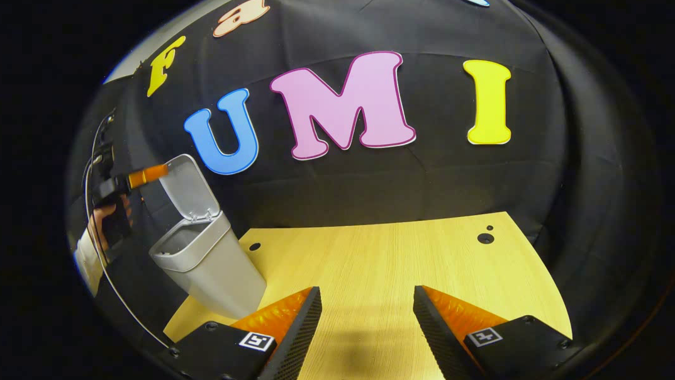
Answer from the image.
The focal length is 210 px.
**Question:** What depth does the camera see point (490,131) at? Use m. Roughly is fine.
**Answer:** About 0.42 m.

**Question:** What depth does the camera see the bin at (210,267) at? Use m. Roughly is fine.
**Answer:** About 0.35 m.

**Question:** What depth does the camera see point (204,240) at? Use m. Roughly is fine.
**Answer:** About 0.35 m.

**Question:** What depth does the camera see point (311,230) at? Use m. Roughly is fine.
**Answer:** About 0.76 m.

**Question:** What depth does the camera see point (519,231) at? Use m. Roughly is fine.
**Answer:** About 0.44 m.

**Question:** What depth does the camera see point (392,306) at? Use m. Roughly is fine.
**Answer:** About 0.37 m.

